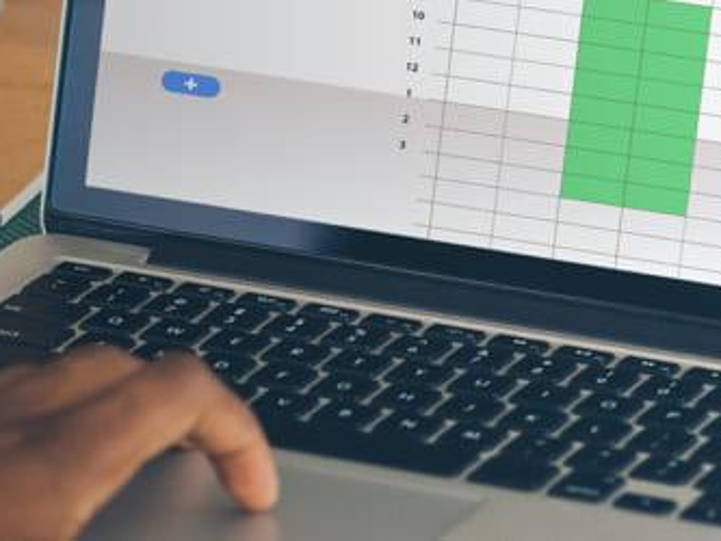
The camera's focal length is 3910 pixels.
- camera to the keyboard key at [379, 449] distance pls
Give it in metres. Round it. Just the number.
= 0.99
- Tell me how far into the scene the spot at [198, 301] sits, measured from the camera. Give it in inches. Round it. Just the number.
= 42
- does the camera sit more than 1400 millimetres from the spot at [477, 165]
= nope
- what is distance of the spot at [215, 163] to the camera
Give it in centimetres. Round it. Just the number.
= 109
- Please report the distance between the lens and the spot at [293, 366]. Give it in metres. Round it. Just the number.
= 1.03
